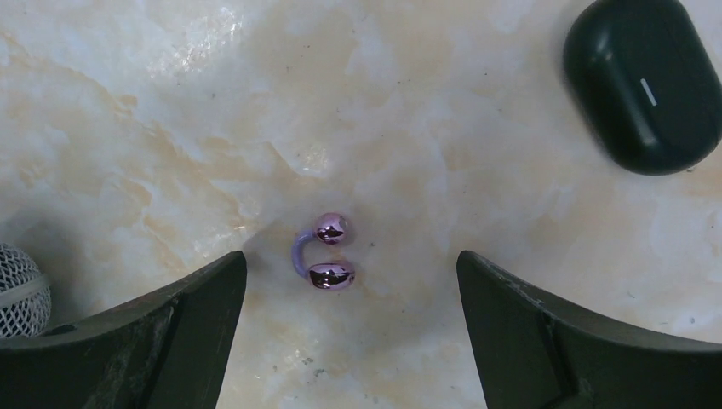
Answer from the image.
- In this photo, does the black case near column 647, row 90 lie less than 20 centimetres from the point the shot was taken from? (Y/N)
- Y.
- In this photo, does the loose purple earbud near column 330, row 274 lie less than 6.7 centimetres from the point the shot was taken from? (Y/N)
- N.
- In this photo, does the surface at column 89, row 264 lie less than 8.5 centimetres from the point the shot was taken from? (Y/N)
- N.
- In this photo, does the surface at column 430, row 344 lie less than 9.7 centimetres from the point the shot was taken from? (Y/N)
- N.
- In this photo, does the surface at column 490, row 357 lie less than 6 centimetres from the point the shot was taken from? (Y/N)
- N.
